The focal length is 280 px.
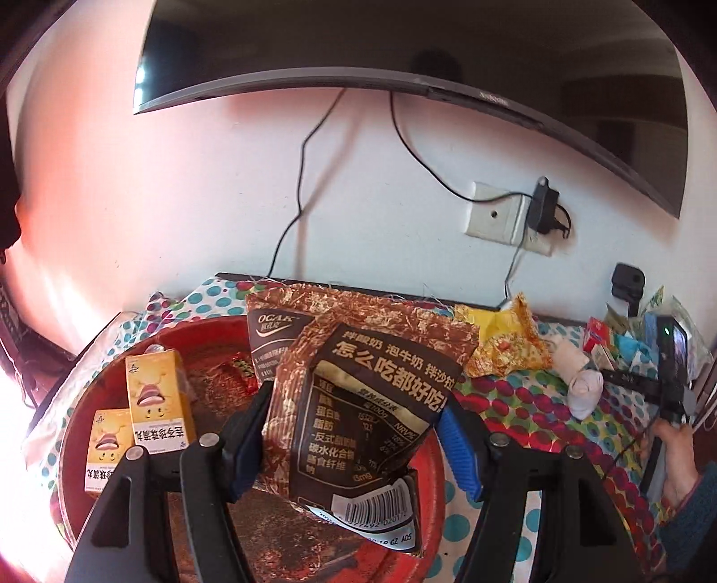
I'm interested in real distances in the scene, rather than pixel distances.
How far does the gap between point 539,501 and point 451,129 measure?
461 mm

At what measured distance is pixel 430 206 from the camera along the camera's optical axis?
383mm

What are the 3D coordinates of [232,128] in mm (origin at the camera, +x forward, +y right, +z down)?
(332, -190, -285)

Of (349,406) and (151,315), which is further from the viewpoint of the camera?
(151,315)

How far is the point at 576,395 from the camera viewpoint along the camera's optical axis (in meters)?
0.243

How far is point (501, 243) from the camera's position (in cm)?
39.7

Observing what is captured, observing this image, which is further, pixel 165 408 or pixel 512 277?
pixel 512 277

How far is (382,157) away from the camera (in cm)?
35.0

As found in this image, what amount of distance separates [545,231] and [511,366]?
8.13 inches

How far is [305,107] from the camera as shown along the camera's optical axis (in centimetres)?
31.4

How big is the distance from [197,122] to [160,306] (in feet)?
1.121

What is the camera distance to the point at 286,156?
358mm

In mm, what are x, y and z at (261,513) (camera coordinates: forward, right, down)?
(157, -69, 153)

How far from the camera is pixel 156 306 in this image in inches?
16.88

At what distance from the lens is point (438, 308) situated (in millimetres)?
426

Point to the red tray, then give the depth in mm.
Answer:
[430,502], 149 mm

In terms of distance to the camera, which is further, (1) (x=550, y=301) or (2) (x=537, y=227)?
(1) (x=550, y=301)

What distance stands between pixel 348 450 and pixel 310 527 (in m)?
0.139
